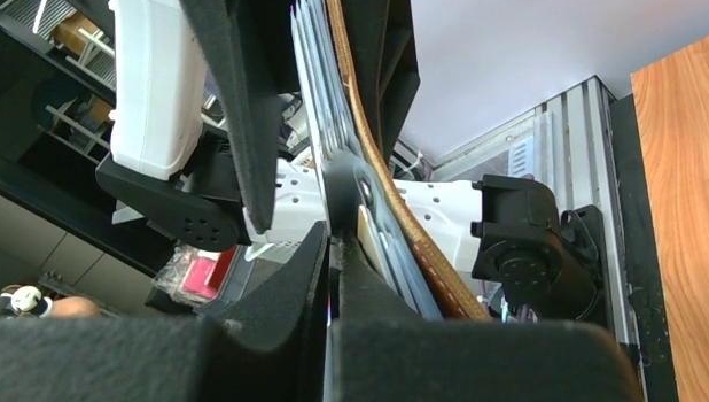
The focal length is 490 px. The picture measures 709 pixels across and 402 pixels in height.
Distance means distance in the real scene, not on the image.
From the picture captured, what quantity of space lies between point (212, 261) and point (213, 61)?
366.8 cm

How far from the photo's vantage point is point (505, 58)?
634 mm

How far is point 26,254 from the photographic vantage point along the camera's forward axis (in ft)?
12.404

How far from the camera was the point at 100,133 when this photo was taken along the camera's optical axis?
4.453 m

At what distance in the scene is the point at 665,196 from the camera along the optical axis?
1.496 feet

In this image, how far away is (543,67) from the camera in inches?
24.90

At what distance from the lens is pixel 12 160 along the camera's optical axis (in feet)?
12.187

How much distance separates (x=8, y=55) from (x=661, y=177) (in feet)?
16.263

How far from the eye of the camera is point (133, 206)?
40.8 centimetres

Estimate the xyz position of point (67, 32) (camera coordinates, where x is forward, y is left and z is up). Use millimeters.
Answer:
(3920, 2347, 1373)

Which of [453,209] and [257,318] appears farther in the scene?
[453,209]

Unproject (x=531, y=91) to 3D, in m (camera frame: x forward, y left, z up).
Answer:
(0.665, -0.242, 0.150)

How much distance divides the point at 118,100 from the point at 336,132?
0.268 meters

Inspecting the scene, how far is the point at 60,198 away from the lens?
377.8 centimetres

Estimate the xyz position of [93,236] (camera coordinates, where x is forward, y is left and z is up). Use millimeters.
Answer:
(3820, 2017, -267)

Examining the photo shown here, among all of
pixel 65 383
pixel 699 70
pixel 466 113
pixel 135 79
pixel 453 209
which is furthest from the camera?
pixel 466 113

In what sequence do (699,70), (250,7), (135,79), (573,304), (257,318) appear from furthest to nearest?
(699,70) > (573,304) > (135,79) > (250,7) > (257,318)

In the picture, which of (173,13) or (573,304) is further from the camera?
(573,304)

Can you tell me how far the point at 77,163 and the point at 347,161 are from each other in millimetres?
4701

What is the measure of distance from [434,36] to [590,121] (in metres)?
0.221

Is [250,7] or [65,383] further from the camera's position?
[250,7]

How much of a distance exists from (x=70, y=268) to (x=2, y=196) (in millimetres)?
724

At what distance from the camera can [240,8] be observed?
0.164m
